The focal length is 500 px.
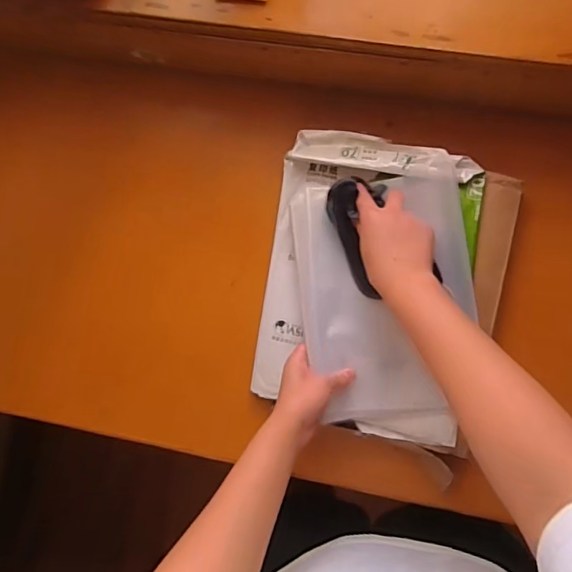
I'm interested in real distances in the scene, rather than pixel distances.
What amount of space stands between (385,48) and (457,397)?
374mm

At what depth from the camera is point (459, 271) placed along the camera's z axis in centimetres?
55.3

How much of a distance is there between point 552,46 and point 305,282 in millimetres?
372

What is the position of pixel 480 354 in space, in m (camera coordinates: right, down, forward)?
(0.161, 0.055, 0.402)

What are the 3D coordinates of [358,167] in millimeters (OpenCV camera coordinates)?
(91, -147, 591)

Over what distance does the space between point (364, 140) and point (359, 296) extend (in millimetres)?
191

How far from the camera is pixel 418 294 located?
1.509 feet

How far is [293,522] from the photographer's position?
79.3 cm

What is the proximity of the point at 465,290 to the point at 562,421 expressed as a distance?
21.3 cm

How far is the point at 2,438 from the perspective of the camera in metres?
1.321

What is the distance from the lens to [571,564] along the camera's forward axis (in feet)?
0.942

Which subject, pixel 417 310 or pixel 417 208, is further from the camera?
pixel 417 208

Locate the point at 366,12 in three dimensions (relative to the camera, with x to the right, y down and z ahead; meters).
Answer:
(0.091, -0.305, 0.523)

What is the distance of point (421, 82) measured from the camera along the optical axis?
1.852 ft

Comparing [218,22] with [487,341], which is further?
[218,22]

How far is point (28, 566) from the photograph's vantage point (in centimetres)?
134.1

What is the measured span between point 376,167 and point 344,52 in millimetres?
137

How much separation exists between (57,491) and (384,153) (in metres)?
1.292

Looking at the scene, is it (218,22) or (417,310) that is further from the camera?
(218,22)

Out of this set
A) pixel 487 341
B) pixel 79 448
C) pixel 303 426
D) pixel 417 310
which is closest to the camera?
pixel 487 341

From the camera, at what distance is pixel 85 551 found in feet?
4.544

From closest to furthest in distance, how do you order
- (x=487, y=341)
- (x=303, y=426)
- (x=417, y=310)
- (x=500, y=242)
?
(x=487, y=341) → (x=417, y=310) → (x=303, y=426) → (x=500, y=242)

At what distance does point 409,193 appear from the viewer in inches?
22.92
